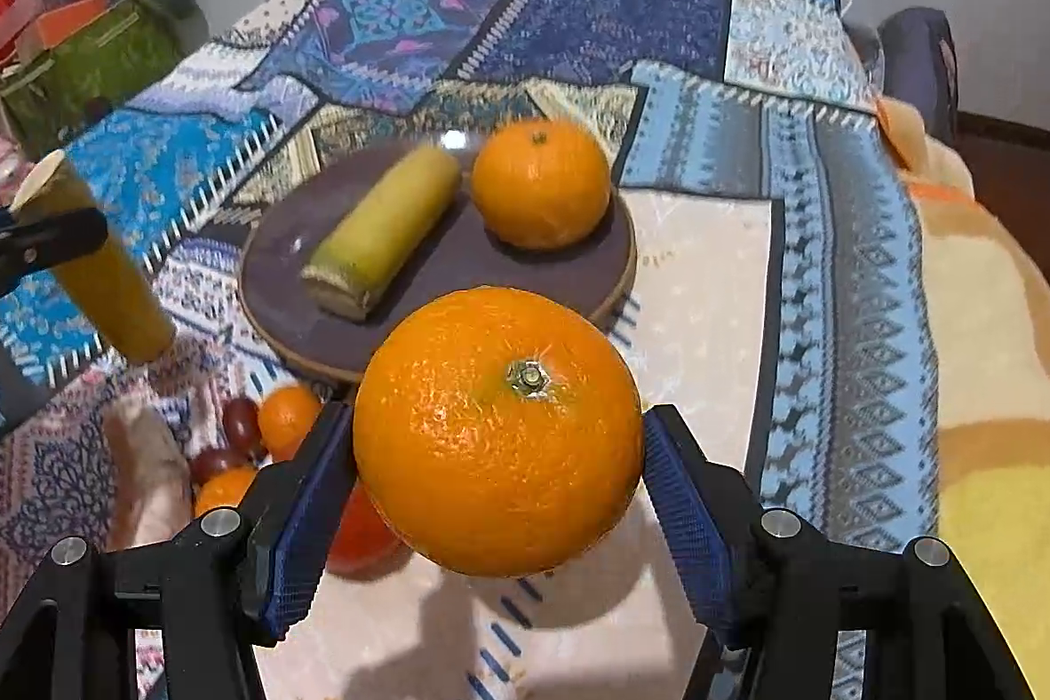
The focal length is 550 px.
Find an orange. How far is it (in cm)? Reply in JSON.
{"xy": [494, 408], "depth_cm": 9.8}
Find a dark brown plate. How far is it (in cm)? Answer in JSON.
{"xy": [588, 275], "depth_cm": 24.3}
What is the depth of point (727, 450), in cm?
18.7
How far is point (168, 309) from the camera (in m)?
0.268
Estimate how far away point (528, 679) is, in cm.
14.1
